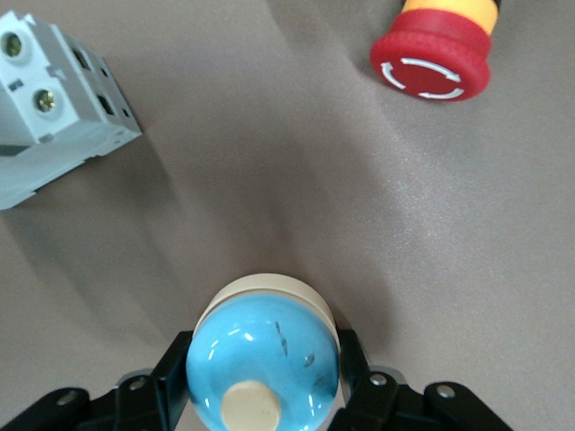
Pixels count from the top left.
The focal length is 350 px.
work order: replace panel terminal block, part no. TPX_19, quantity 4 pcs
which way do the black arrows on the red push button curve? the arrows on the red button are white, not black, and they curve around in a circle.
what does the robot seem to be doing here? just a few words gripping a blue and cream round object
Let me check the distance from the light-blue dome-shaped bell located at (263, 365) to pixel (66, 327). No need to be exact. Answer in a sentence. As the crow flies, the light-blue dome-shaped bell located at (263, 365) to pixel (66, 327) is 11 centimetres.
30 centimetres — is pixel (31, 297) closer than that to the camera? Yes.
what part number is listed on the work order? part no. TPX_19
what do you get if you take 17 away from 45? 28
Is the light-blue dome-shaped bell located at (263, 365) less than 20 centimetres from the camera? Yes.
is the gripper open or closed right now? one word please closed
